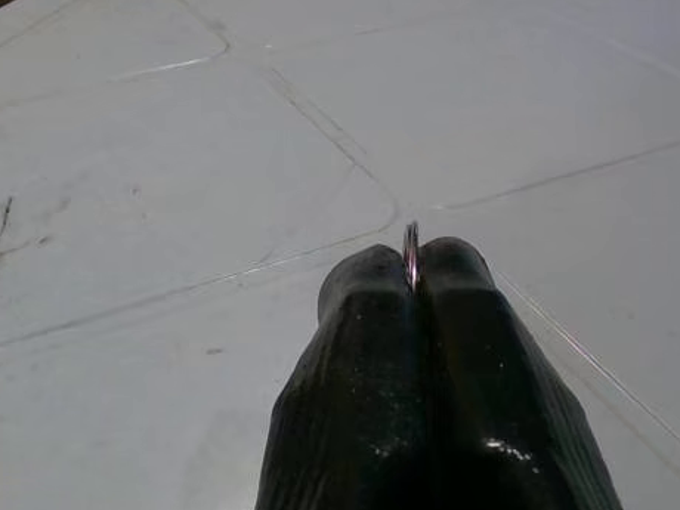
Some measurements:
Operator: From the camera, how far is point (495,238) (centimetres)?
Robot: ~14.1 centimetres
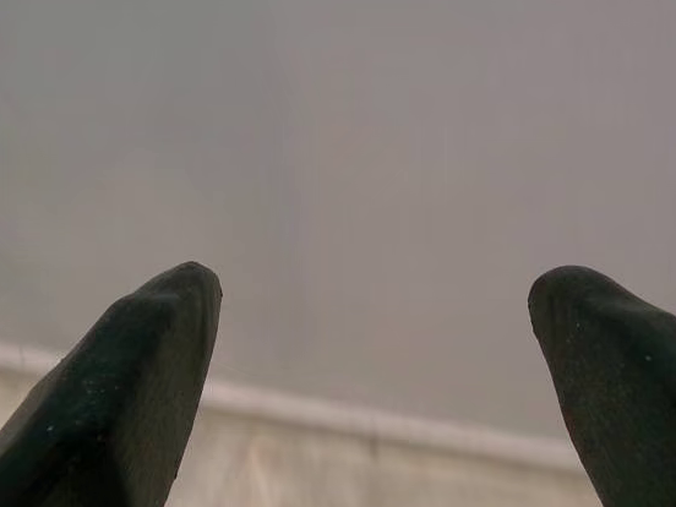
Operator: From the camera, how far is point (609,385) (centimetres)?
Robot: ~7.3 centimetres
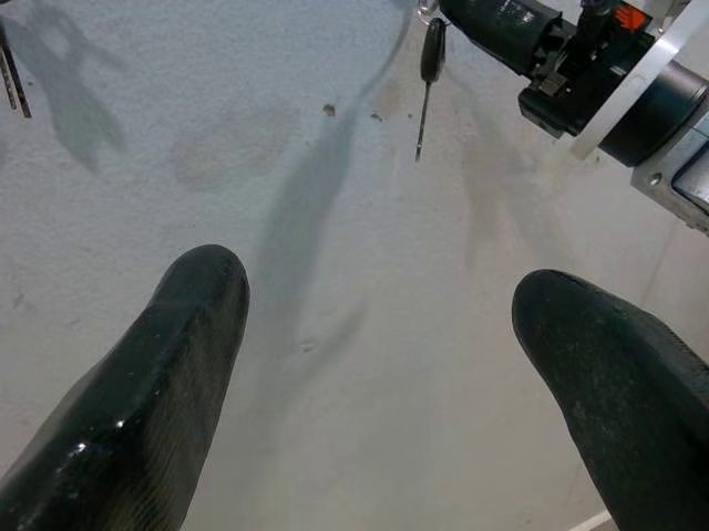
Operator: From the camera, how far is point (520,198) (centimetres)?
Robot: ~39.7 centimetres
